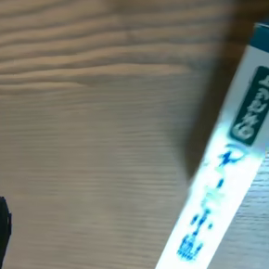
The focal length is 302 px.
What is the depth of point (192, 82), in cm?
18.6
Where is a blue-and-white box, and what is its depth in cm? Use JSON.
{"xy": [250, 148], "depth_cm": 10.6}
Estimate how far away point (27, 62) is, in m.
0.213
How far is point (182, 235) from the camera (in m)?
0.129
